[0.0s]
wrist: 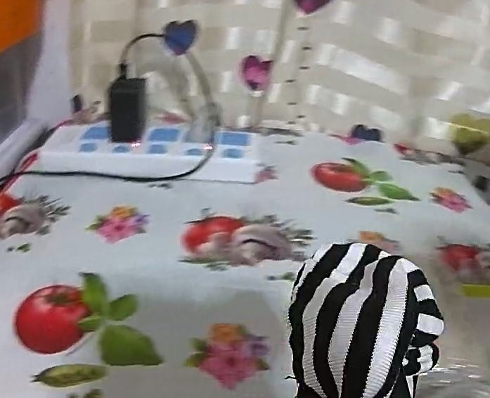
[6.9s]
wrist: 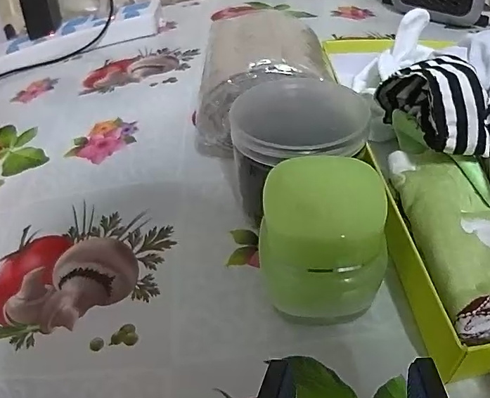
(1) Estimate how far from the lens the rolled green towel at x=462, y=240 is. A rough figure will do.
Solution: about 168 millimeters
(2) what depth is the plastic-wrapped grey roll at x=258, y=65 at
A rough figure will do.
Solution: about 241 millimeters
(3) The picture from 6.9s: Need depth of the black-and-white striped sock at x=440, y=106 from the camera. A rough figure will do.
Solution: about 184 millimeters
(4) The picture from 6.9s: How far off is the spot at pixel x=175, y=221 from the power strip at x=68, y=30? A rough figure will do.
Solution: about 383 millimeters
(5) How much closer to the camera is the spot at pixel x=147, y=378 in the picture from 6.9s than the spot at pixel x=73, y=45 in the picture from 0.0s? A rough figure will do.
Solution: 360 millimeters
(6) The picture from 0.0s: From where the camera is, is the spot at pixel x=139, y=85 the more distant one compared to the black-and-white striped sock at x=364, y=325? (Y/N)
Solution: Y
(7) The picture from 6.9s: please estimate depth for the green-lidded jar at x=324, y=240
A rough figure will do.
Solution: about 148 millimeters
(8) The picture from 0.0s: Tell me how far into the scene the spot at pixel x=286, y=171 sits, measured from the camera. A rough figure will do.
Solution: about 502 millimeters
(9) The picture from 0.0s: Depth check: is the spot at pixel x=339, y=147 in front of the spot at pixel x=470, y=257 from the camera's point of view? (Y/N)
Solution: N
